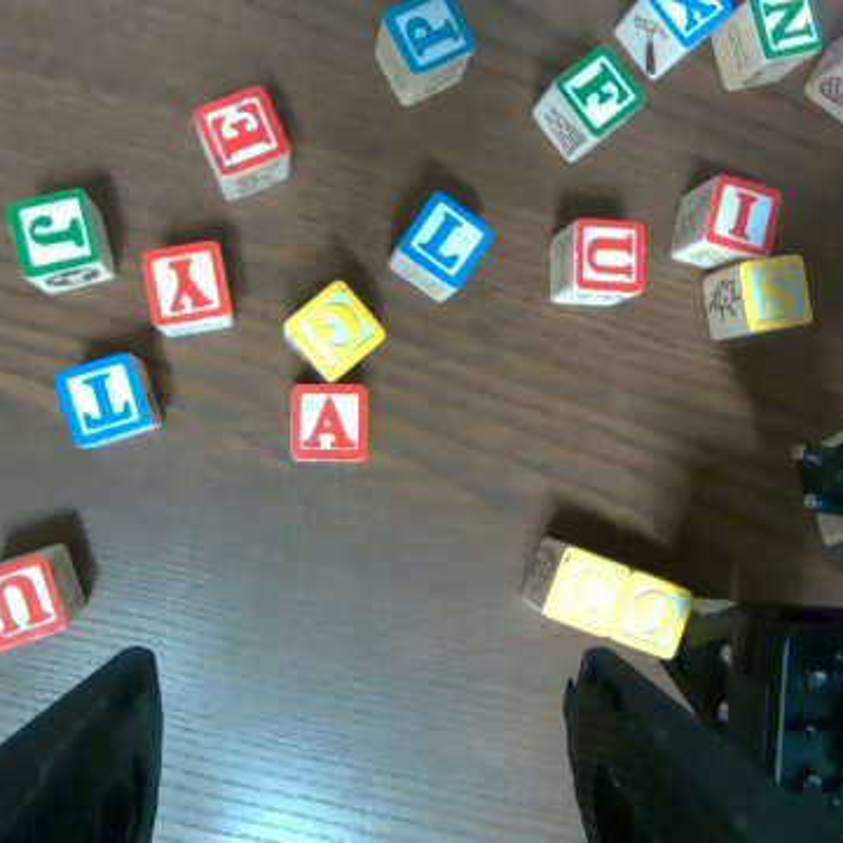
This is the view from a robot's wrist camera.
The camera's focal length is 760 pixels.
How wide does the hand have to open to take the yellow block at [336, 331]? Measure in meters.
About 0.032 metres.
